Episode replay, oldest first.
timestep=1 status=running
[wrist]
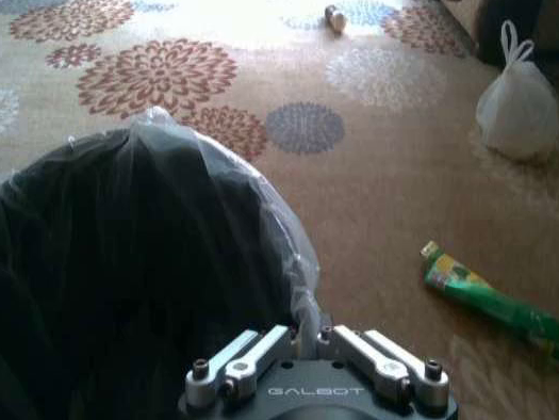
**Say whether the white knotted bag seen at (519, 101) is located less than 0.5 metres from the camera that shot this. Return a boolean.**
False

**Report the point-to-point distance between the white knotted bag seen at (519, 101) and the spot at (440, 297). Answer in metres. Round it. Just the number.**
0.52

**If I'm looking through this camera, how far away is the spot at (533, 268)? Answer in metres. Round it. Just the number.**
0.68

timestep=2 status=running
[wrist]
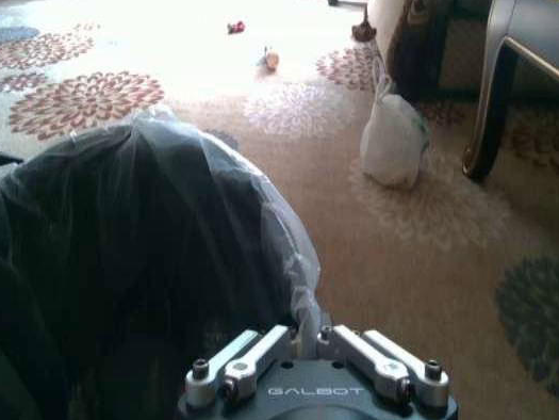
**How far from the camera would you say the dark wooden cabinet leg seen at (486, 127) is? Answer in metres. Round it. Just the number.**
0.93

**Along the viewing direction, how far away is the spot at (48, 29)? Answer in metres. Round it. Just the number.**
2.20

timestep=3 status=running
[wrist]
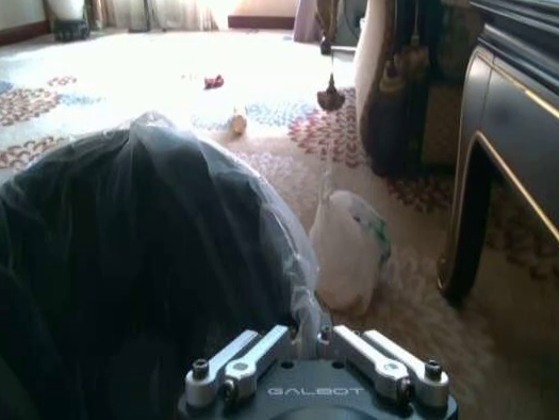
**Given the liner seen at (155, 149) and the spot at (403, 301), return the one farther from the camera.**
spot at (403, 301)

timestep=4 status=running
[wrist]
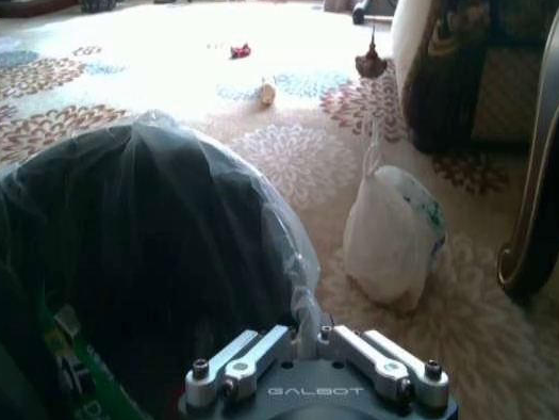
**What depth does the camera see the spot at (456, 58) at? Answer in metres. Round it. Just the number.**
0.96

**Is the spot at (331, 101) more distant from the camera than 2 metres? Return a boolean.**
False

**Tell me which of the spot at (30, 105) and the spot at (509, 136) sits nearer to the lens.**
spot at (509, 136)

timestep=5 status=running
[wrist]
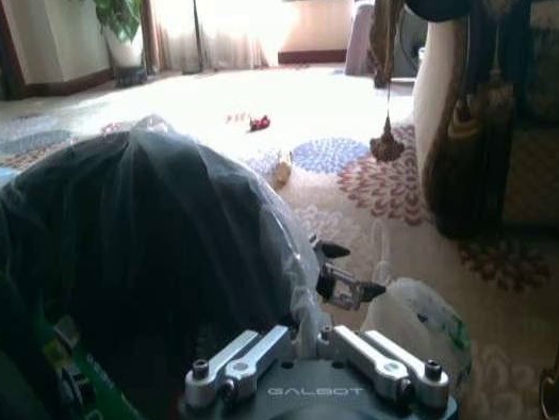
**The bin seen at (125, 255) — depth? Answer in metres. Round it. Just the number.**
0.23

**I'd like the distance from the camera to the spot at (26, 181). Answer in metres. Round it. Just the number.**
0.22

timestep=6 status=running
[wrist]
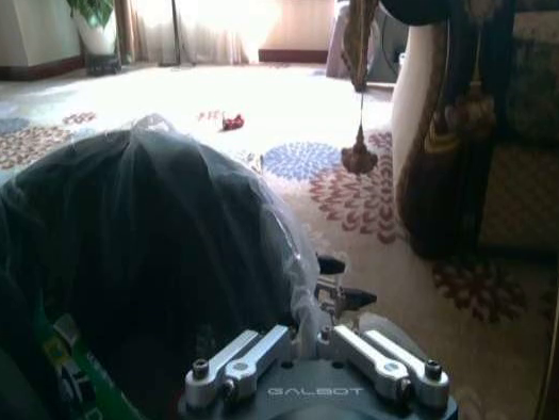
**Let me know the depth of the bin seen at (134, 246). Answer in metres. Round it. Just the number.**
0.23

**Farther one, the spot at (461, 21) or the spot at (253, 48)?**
spot at (253, 48)

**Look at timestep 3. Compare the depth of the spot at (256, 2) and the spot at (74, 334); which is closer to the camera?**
spot at (74, 334)

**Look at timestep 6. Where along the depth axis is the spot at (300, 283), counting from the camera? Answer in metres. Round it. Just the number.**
0.19

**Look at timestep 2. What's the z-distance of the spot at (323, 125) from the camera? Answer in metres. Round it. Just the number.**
1.25

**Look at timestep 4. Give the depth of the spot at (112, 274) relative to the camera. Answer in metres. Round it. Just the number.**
0.24

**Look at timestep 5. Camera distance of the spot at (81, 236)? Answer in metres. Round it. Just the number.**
0.22

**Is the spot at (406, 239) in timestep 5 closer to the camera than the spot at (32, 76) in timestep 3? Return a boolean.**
True

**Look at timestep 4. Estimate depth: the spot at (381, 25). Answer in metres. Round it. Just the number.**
2.38

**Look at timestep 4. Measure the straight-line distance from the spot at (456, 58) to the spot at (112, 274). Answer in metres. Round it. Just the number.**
1.00

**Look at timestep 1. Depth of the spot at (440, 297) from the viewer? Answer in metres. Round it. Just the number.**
0.64

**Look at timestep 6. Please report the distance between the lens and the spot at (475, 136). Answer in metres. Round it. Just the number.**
0.76

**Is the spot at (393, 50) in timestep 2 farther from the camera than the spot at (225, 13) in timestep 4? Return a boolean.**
False

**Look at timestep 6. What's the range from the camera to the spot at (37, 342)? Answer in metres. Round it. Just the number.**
0.21

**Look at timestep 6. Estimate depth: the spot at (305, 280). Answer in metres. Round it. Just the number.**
0.19

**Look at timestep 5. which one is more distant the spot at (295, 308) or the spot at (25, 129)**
spot at (25, 129)

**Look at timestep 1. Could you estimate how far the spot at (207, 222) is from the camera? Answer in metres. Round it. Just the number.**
0.21

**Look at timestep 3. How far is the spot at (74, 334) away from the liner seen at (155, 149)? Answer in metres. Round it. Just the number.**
0.10

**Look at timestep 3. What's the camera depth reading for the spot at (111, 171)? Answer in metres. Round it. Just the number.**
0.21

